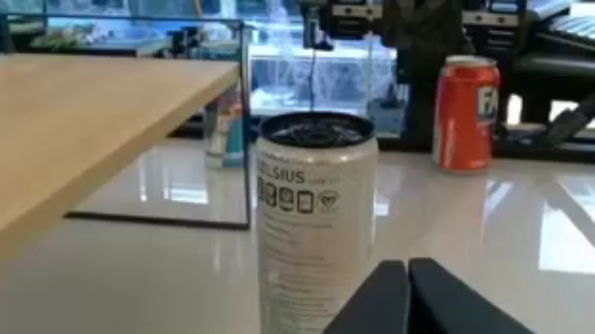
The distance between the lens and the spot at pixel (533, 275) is 47 centimeters.
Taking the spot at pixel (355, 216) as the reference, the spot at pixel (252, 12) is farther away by 313 centimeters.
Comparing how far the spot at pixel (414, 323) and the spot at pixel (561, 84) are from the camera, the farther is the spot at pixel (561, 84).
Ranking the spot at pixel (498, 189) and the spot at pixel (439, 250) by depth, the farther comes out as the spot at pixel (498, 189).
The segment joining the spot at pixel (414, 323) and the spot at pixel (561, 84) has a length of 96 centimeters.
